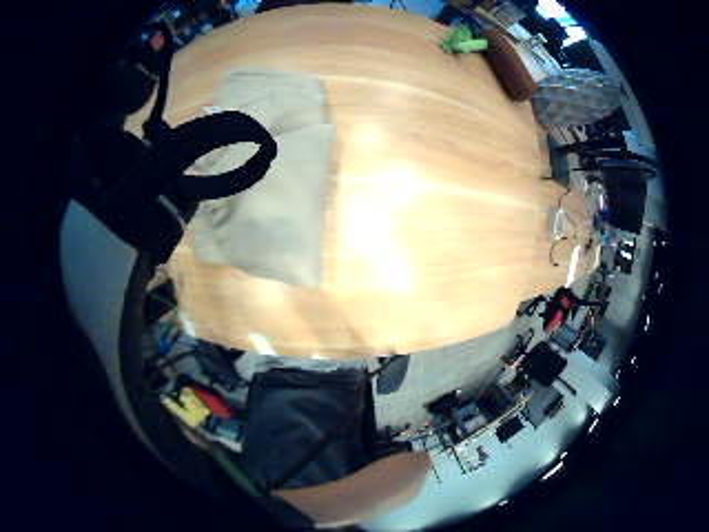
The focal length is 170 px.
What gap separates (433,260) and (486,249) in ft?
0.387

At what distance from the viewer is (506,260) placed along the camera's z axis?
11.14 inches

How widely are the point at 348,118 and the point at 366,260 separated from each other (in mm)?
237

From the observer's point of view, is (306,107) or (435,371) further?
(435,371)

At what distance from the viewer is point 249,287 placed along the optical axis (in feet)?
0.836

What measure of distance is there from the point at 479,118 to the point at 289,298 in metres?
0.516

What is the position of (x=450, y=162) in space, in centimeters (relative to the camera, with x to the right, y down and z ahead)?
(16.1, -13.8, 25.6)

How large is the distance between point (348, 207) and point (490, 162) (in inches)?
11.45

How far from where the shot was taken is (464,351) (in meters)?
1.299

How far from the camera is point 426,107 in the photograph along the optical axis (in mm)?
248

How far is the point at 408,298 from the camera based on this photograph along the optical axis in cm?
28.4

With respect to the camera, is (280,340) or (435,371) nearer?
(280,340)

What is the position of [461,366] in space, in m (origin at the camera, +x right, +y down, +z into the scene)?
(1.064, 1.276, 1.313)

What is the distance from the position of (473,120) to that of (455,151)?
11.0 cm

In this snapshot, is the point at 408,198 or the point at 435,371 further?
the point at 435,371

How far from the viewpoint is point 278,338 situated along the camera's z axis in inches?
10.45

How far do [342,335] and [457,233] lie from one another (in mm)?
276

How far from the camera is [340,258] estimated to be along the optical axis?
268 mm

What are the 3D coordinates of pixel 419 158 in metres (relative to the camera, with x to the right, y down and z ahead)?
(0.102, -0.138, 0.255)

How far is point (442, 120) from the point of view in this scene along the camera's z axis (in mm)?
249

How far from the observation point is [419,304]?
286 mm
